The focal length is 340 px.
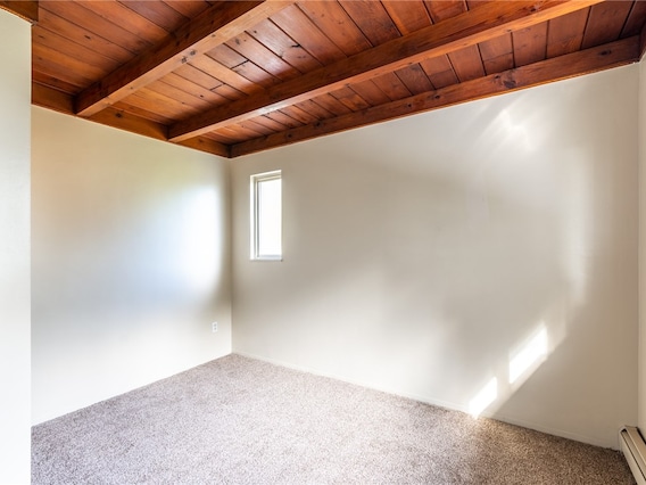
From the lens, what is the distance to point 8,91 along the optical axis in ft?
4.77

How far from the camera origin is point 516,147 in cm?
235

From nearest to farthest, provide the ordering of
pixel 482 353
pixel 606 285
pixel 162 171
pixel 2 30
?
pixel 2 30, pixel 606 285, pixel 482 353, pixel 162 171

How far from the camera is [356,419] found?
2424 millimetres

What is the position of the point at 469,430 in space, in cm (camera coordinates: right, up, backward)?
(97, -125, -228)

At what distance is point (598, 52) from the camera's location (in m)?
2.06

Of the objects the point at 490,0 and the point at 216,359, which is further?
the point at 216,359

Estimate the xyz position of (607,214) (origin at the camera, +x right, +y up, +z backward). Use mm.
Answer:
(1697, 167, -2083)

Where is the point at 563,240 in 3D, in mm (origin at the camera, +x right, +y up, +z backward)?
(1530, 11, -2213)

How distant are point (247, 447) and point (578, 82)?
3.06 metres

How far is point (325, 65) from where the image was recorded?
2.18 m

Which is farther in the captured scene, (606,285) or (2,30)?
(606,285)

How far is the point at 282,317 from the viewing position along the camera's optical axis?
3454mm

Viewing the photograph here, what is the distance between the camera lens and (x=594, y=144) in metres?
2.12

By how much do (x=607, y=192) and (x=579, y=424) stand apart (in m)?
1.44

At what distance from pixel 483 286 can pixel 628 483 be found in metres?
1.21

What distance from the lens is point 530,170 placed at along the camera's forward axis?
2304 mm

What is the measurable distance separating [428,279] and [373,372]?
3.16 ft

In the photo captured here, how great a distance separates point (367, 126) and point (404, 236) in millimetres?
1011

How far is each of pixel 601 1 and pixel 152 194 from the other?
3250 millimetres

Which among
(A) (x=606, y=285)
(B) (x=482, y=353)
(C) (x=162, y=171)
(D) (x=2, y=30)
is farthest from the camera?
(C) (x=162, y=171)

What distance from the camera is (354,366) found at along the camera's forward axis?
3.04 meters
